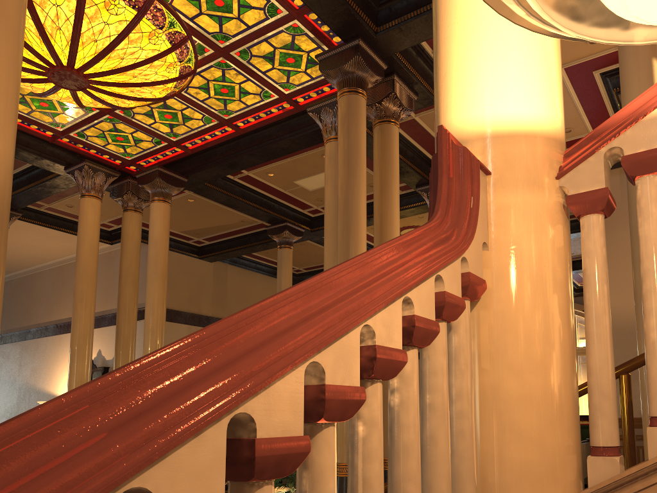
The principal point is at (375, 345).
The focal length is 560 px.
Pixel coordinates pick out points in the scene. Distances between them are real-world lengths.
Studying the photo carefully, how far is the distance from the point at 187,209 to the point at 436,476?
507 inches

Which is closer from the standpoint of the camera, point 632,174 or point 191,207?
point 632,174

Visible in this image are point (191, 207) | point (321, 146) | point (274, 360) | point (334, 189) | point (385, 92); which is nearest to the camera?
point (274, 360)

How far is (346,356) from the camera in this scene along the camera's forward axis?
80 centimetres

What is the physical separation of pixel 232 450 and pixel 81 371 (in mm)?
9947

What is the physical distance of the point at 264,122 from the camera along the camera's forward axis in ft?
29.4

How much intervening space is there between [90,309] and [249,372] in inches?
399

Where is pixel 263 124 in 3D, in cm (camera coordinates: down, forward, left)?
(-357, 898, 181)

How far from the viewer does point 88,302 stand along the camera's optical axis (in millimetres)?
9566

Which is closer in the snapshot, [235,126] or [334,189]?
[334,189]

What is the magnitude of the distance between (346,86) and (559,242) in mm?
6219

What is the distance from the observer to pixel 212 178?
34.1 feet

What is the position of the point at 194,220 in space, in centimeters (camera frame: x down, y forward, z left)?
(-302, 1342, 432)

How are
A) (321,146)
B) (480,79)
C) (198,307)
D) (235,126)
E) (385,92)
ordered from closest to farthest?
1. (480,79)
2. (385,92)
3. (235,126)
4. (321,146)
5. (198,307)

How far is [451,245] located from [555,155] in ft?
1.51

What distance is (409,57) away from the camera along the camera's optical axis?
7.22 metres

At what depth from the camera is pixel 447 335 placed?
4.13 ft

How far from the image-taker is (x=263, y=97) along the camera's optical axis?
27.3ft

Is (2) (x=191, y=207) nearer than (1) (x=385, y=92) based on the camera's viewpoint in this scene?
No

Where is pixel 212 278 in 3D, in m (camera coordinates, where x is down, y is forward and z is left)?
(-1.91, 15.94, 4.59)

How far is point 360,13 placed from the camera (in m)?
6.30

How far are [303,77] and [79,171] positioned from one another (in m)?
4.58

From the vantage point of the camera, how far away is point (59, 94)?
23.9 feet
